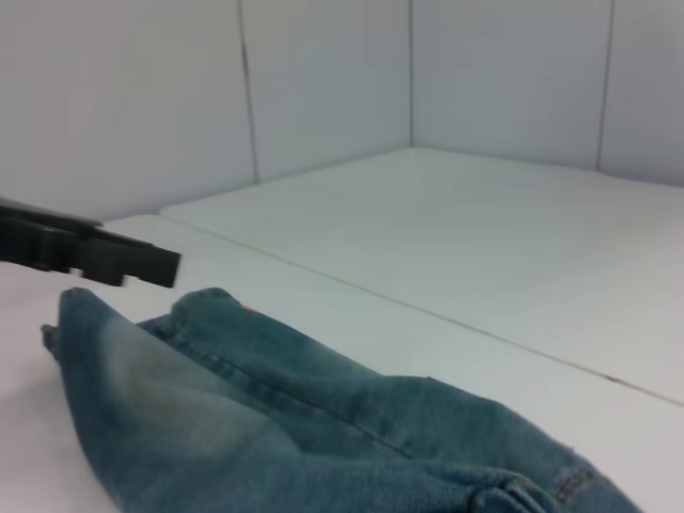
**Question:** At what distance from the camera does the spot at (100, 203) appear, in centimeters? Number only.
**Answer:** 89.7

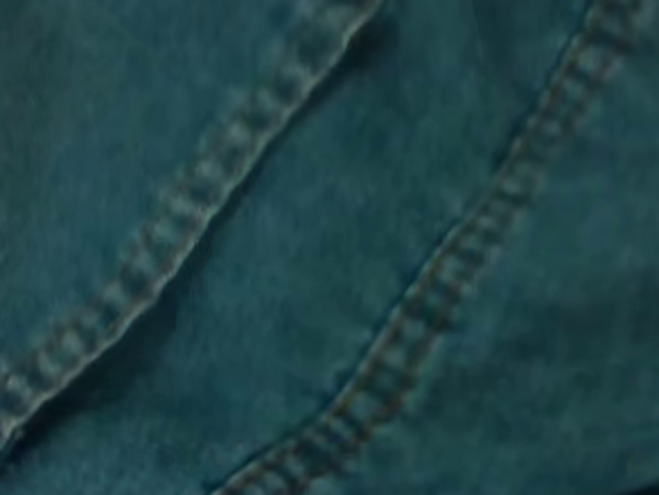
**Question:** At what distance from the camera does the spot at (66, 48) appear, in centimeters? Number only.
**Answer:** 25.8

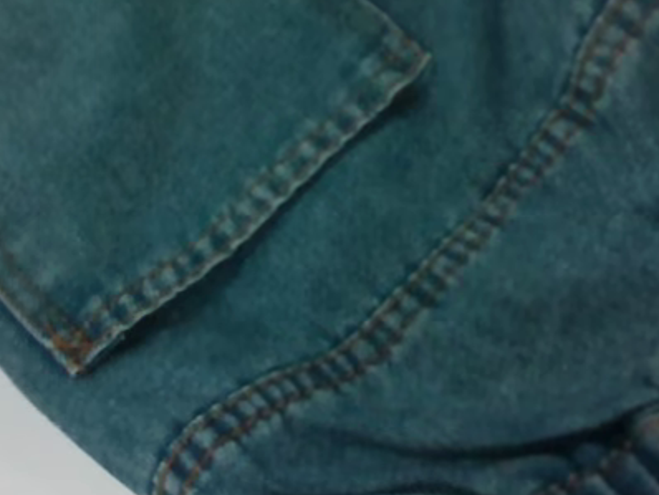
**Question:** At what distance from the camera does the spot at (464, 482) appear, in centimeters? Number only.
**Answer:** 23.4

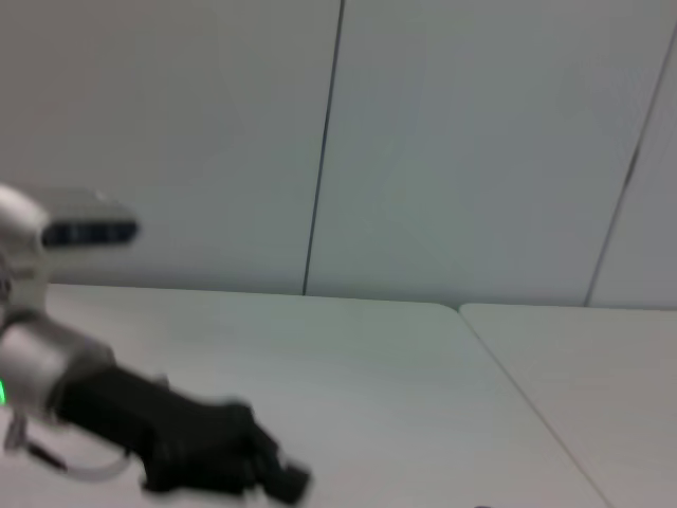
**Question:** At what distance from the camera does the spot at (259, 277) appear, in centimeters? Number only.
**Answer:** 75.9

